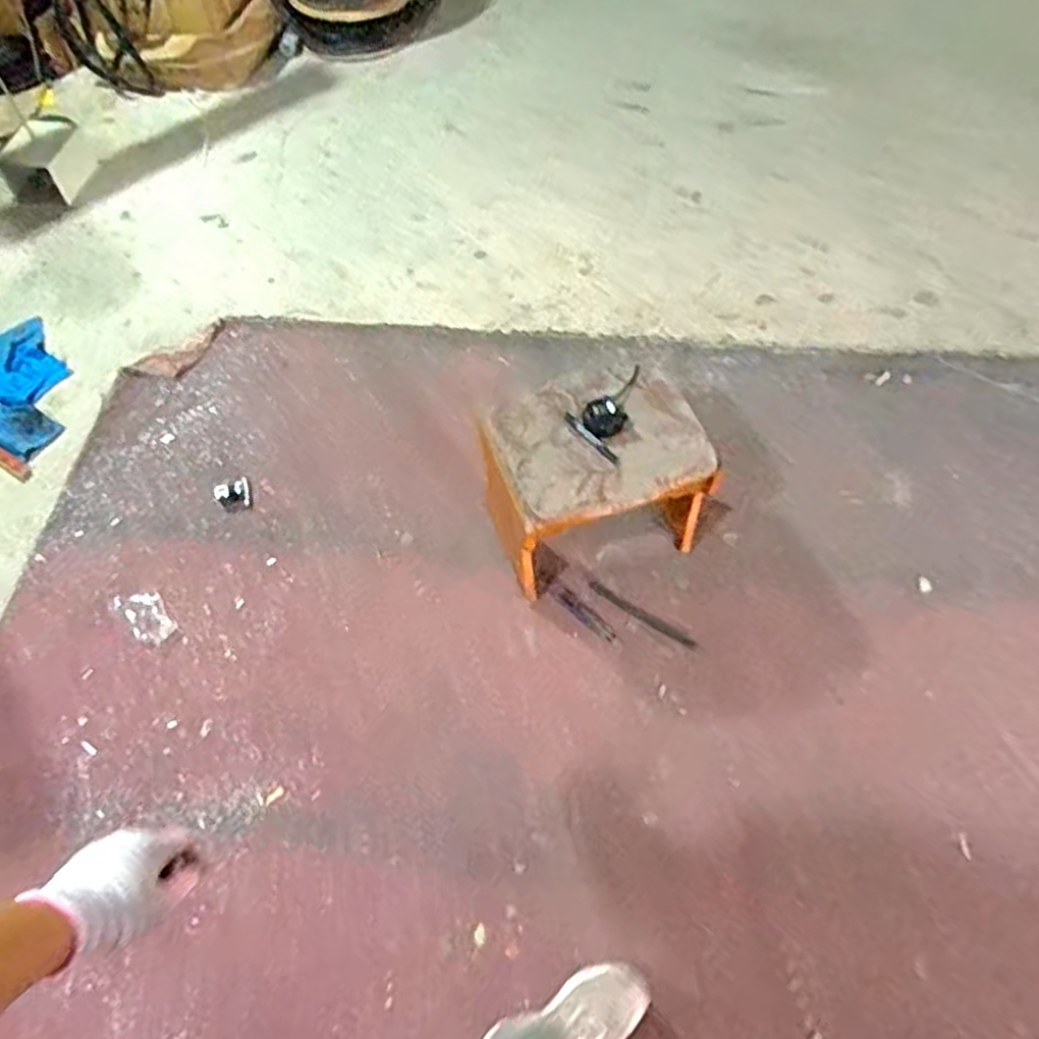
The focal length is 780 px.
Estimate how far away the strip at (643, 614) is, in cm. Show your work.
Edges: (588, 582), (697, 647)
Actual size ≈ 26.9 cm
Size in pixels = √((697 − 588)² + (647 − 582)²) = 127 px
Depth = focal length × actual size ÷ size in pixels = 780 × 26.9 ÷ 127 = 165.2 cm
